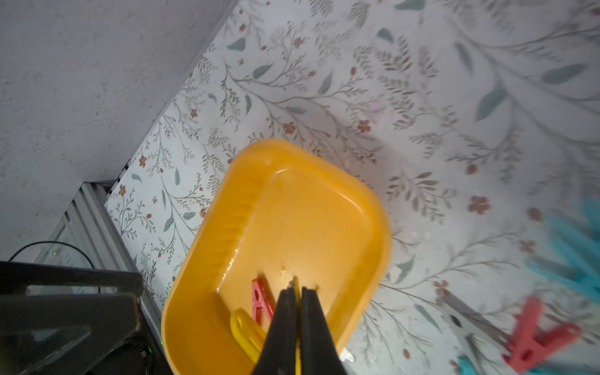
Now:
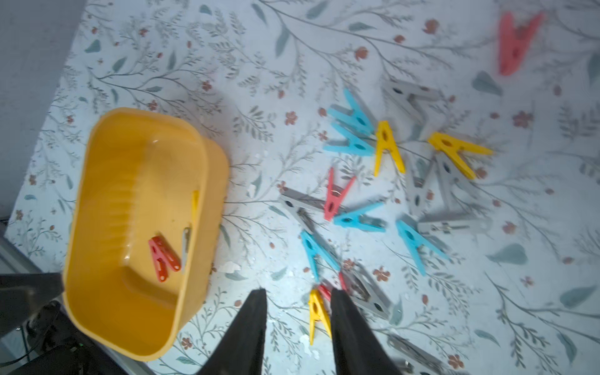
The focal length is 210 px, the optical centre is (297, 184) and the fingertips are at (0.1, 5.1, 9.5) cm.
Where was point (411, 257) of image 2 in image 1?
out of view
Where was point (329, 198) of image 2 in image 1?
[522, 339]
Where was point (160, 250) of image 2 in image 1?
[263, 297]
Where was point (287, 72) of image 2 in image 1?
[488, 144]
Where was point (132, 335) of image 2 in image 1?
out of view
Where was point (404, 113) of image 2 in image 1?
out of view
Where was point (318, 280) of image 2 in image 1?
out of view
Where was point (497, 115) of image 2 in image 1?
out of view
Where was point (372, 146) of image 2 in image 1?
out of view
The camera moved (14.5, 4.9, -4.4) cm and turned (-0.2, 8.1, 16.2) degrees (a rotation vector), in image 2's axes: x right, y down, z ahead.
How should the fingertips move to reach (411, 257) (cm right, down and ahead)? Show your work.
Same point in image 1: out of view, so can't triangulate
Estimated depth ≈ 22.7 cm
Right of the camera ≈ 12.3 cm
Down from the camera ≈ 7.3 cm
From the fingertips = (right, down, depth) − fingertips = (12.3, 7.3, 22.7) − (0.1, 5.1, 9.5) = (12.2, 2.2, 13.2) cm
Would the fingertips close on that exact spot? no
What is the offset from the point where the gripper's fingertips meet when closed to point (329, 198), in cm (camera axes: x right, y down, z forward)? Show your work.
Same point in image 1: (522, 339)
Lens distortion: small
With the camera's turn undone = (522, 339) rotated by (0.2, -8.1, -16.2) degrees = (494, 262)
Disparity in x = 494 − 329 = 165 px
Pixels from centre = 494 − 297 = 197 px
Depth = (focal length × move right − pixels from centre × move ahead) / disparity = (210 × 14.5 − 197 × (-4.4)) / 165 = (3045 − (-866.8)) / 165 = 3911.8 / 165 = 23.7 cm
Right of the camera = (x − centre x) × depth / focal length = (329 − 297) × 23.7 / 210 = 3.6 cm
Down from the camera = (y − centre y) × depth / focal length = (198 − 184) × 23.7 / 210 = 1.6 cm
From the fingertips = (right, down, depth) − fingertips = (3.6, 1.6, 23.7) − (0.1, 5.1, 9.5) = (3.5, -3.5, 14.2) cm
Would the fingertips close on that exact spot? no
